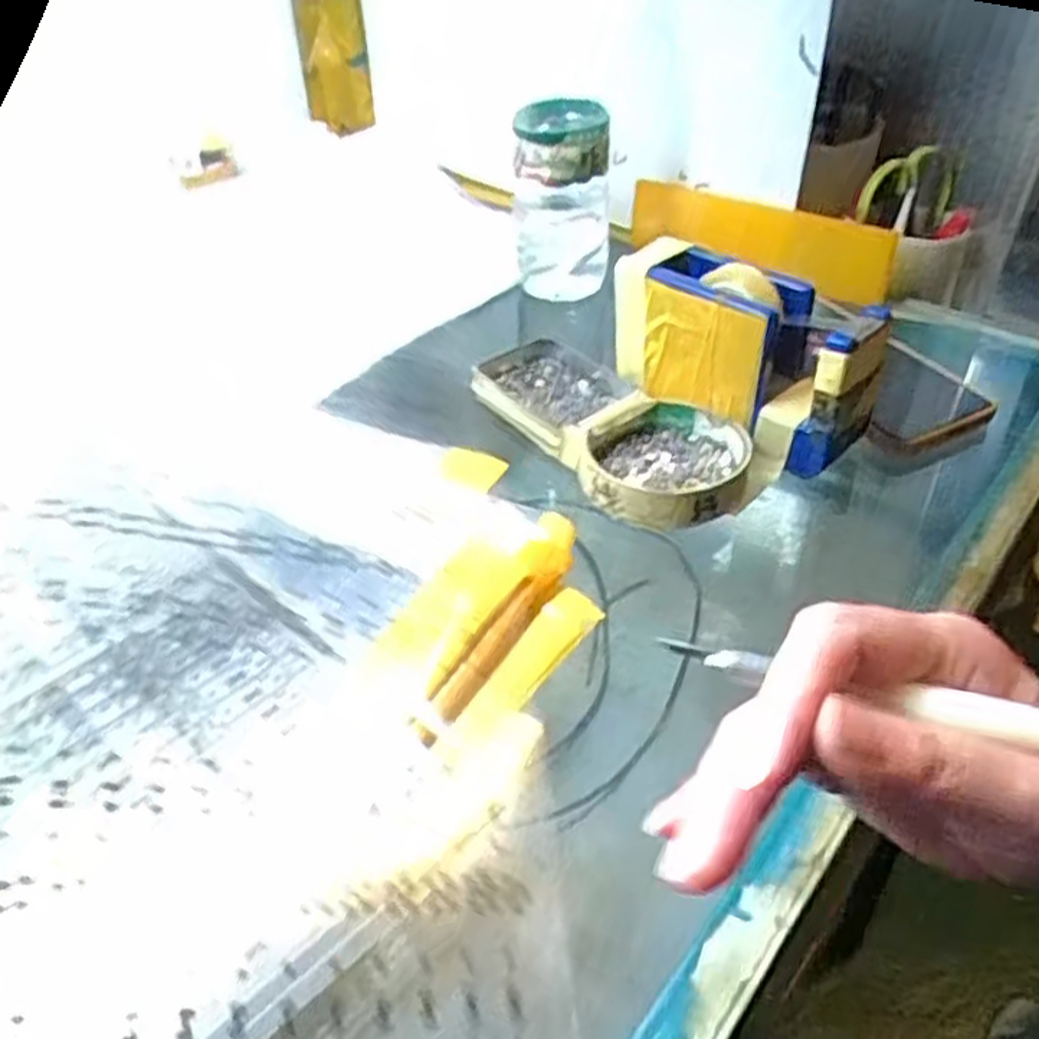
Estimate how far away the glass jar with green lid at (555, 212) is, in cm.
63.1
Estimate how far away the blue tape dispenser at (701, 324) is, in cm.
49.2
